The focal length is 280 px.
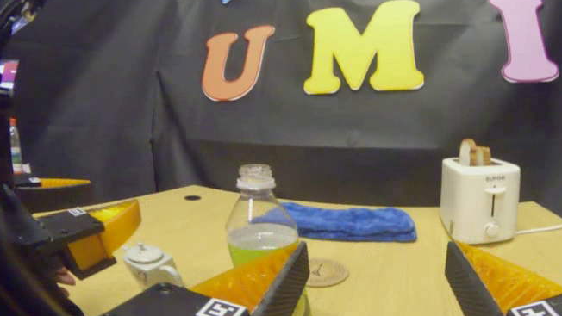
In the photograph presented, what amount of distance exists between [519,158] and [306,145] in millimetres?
584

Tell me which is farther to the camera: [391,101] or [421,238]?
[391,101]

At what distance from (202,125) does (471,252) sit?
105.1 centimetres

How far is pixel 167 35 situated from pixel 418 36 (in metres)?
1.275

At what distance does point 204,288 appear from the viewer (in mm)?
104

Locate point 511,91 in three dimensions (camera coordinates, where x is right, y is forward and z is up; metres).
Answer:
(0.537, 0.465, 0.173)

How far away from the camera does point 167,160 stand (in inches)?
47.63

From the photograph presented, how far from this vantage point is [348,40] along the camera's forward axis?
0.728 m

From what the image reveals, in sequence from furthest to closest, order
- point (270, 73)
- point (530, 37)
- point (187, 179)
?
point (187, 179)
point (270, 73)
point (530, 37)

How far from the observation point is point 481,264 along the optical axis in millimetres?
95

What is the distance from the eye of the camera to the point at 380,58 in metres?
0.673

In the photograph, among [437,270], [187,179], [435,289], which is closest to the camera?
[435,289]

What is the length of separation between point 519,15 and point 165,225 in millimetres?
1067

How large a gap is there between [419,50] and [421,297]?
2.166 ft

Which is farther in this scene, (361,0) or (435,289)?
(361,0)

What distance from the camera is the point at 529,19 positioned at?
1.292 feet

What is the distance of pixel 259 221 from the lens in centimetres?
21.0

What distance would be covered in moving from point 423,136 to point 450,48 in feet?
0.918

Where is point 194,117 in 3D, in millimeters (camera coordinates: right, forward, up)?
(-366, 1088, 170)

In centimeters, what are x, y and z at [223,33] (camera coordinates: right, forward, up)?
(-28.2, 104.4, 56.6)

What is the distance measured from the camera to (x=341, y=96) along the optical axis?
29.14 inches

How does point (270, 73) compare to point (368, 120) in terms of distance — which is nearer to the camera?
point (368, 120)

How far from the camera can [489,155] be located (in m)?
0.395
